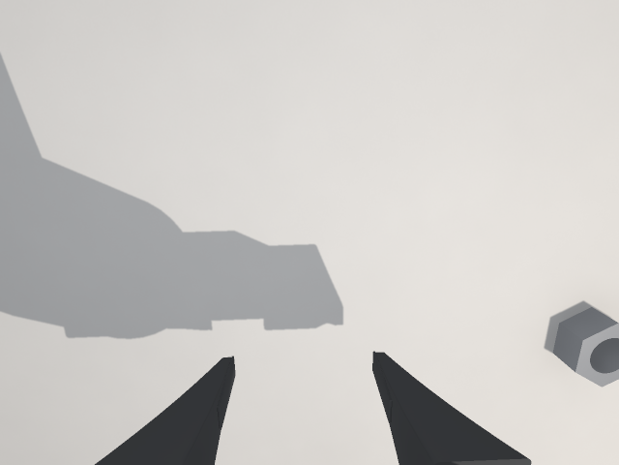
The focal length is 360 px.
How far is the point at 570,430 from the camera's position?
215 millimetres

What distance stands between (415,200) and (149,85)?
13.0cm

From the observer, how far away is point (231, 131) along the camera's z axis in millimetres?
161

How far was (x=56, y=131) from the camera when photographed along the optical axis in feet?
0.519

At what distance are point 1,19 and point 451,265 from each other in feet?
0.738

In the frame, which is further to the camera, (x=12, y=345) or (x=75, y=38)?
(x=12, y=345)

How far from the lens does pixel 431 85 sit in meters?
0.160

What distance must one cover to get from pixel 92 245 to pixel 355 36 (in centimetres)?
15.4

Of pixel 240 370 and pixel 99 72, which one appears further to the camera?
pixel 240 370

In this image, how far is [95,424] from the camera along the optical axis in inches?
7.87

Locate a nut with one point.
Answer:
(582,341)

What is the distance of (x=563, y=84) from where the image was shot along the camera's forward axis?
0.162 m

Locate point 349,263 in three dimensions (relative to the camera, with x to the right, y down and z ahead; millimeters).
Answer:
(20, 15, 180)

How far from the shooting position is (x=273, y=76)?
156 mm

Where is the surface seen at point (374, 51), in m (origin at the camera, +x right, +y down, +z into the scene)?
(0.028, -0.077, 0.155)

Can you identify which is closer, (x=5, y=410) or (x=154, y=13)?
(x=154, y=13)

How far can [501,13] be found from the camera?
153 millimetres

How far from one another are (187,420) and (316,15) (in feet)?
0.523
